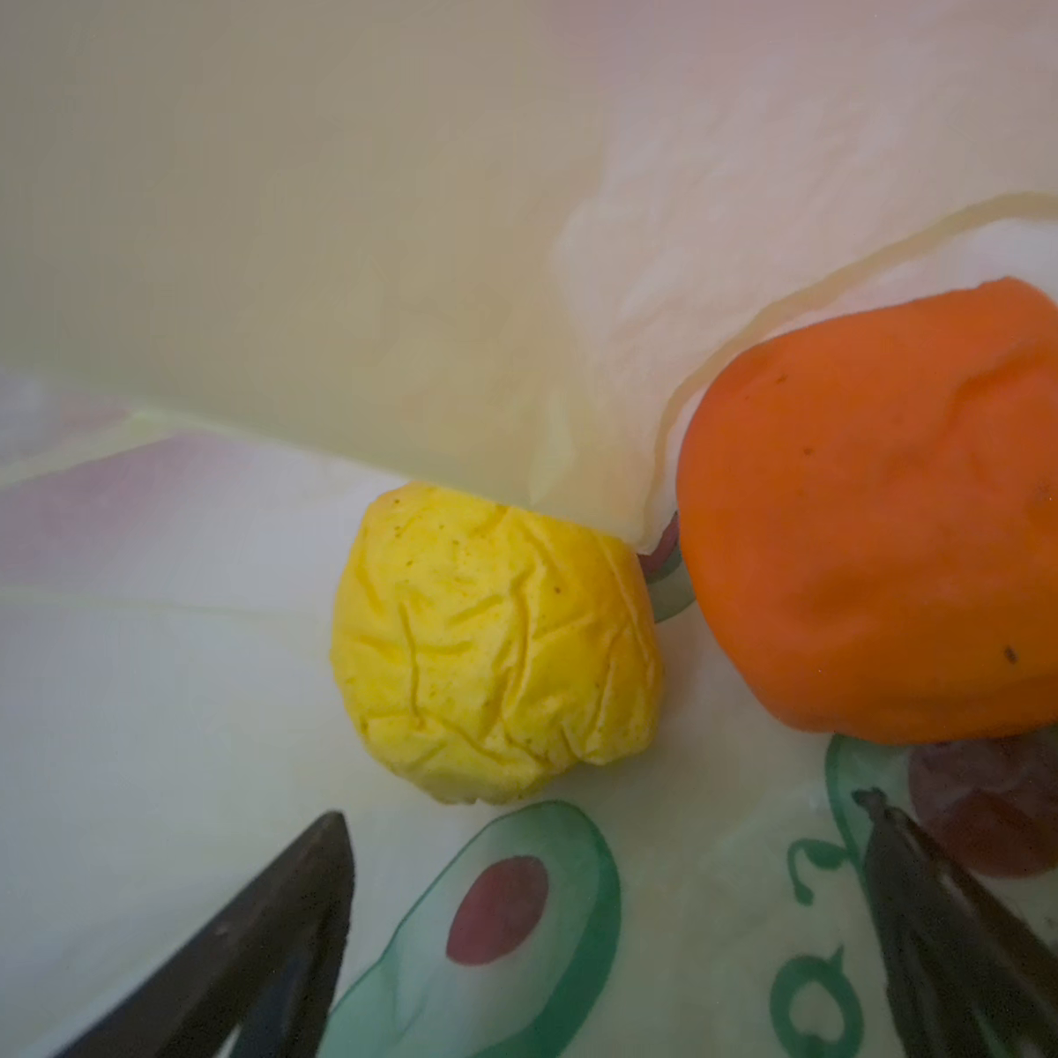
[request] From this photo, how wide is the crumpled yellow fruit?
[reply] Just about 0.068m.
[request] please estimate depth for the crumpled yellow fruit
[reply] It's roughly 0.107m from the lens.
